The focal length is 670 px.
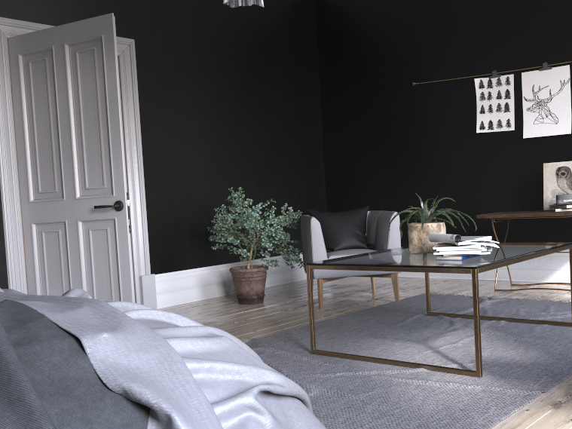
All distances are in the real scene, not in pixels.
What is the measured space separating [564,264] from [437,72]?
2400 mm

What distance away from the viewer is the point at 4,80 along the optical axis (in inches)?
207

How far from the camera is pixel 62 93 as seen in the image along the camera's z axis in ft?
16.7

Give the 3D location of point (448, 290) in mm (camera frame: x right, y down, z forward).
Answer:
(1558, 731, 6434)

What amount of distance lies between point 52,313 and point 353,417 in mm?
1654

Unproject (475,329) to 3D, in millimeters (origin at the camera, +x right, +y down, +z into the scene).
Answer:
(953, 580, 3371)

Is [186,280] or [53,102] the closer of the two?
[53,102]

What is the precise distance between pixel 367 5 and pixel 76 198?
4.41 m

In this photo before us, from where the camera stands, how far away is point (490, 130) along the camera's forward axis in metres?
6.95

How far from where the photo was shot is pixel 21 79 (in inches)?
207

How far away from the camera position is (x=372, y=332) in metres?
4.62

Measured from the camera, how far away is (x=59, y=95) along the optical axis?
5089 millimetres

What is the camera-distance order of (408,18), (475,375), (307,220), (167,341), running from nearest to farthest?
(167,341) < (475,375) < (307,220) < (408,18)

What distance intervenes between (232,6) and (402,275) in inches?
201

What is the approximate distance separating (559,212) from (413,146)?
2096mm

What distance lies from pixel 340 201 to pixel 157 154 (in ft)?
8.77

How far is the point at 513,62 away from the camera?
22.2 feet

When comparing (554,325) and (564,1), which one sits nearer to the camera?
(554,325)

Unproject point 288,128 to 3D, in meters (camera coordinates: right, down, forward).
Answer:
(0.02, -1.00, 7.87)

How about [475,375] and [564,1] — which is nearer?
[475,375]

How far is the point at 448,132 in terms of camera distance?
7.26 meters

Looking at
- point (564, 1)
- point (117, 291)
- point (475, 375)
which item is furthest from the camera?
point (564, 1)

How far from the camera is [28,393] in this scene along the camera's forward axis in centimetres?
123
